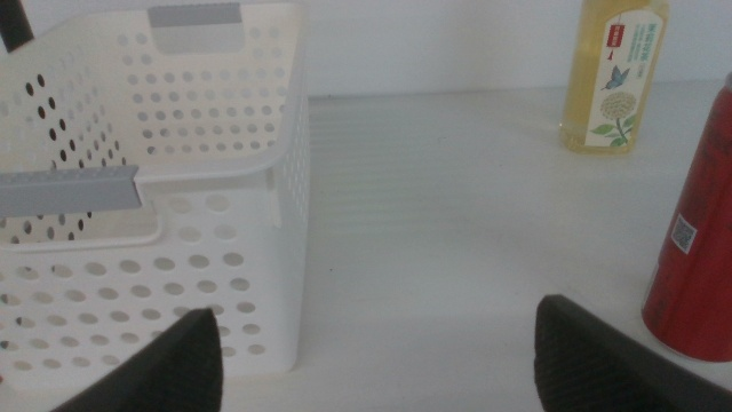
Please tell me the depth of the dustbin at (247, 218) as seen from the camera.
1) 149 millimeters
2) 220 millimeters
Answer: 2
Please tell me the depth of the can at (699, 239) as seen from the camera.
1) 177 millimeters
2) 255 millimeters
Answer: 2
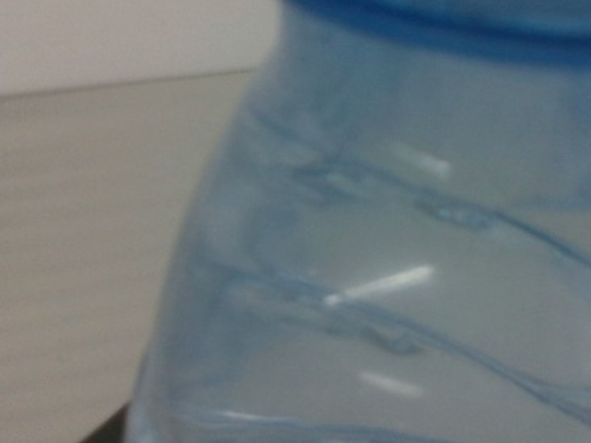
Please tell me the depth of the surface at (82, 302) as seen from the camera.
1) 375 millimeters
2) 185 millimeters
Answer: 1
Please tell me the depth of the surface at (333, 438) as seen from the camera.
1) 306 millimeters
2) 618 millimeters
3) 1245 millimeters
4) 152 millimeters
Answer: 1
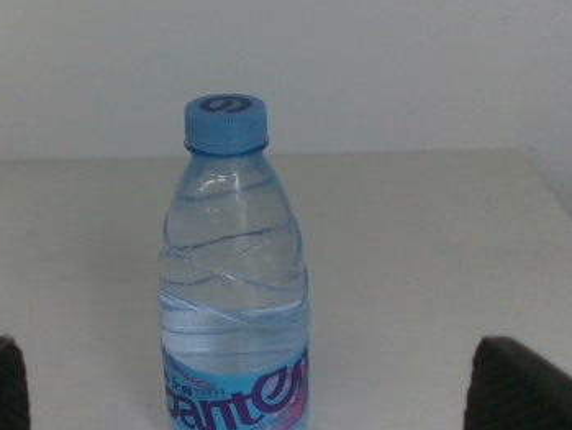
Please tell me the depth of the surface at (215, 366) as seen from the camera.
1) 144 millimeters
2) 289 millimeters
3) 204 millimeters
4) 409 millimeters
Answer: 2
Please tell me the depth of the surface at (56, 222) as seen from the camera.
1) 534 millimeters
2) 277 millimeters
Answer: 1
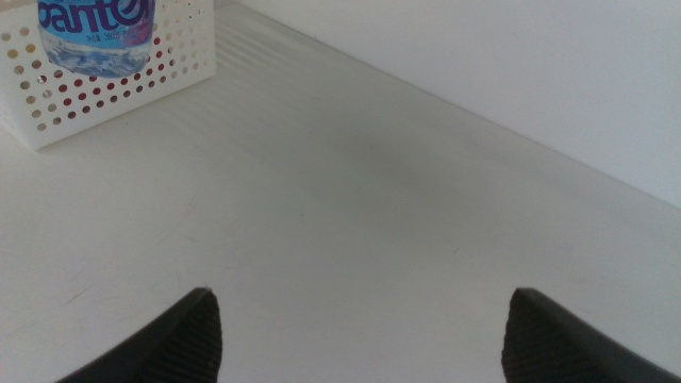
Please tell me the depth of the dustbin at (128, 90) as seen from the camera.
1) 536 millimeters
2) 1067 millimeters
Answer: 1
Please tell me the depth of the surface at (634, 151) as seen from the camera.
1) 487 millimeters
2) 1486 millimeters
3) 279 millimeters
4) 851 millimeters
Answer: 1
